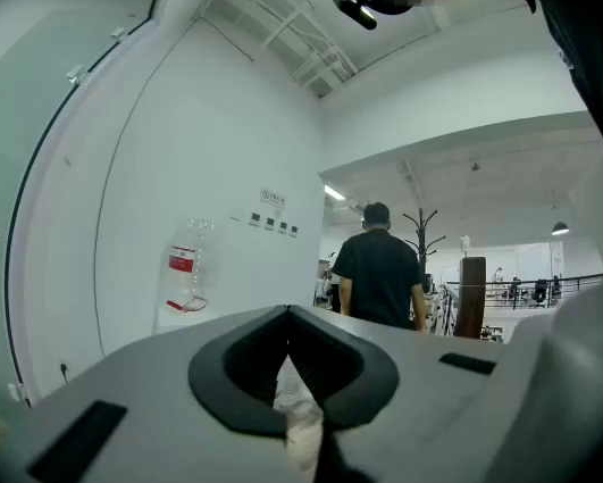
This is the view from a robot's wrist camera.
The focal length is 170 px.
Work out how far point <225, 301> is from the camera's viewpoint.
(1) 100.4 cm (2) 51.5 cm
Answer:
(1)
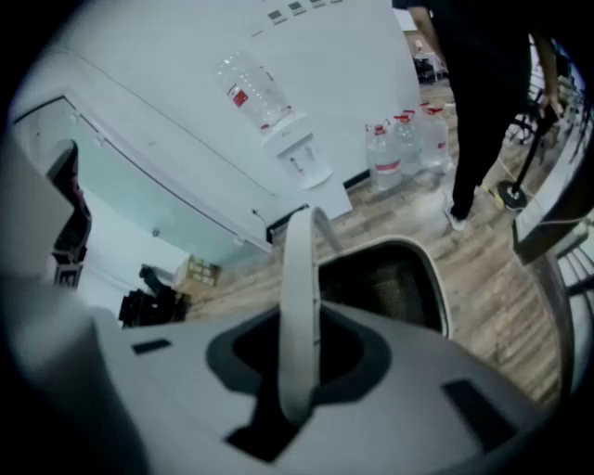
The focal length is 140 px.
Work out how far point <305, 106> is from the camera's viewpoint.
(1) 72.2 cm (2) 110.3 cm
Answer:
(1)
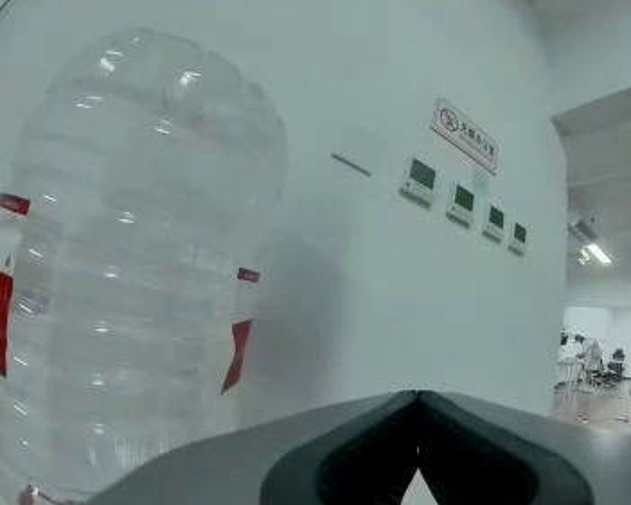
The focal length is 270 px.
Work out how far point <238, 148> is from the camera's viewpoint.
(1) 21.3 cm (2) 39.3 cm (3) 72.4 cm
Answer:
(1)
